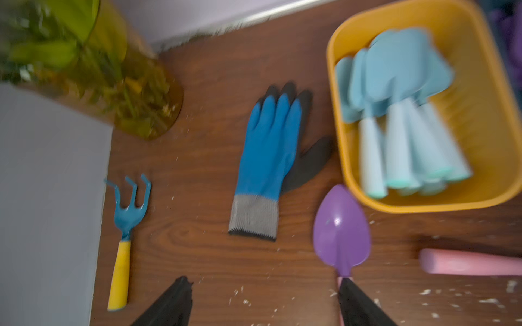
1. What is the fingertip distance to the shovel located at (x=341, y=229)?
It measures 189 mm.
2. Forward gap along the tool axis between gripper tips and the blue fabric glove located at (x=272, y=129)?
223 mm or so.
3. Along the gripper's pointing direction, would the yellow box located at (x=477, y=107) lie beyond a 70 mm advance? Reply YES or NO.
YES
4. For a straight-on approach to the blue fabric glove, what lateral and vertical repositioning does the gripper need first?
Move 18 mm right and 20 mm up.
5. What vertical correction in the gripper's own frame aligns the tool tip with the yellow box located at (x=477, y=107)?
You'd move 59 mm up.
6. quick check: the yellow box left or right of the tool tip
Confirmed: right.
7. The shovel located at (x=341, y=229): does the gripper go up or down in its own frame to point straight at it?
Move down.
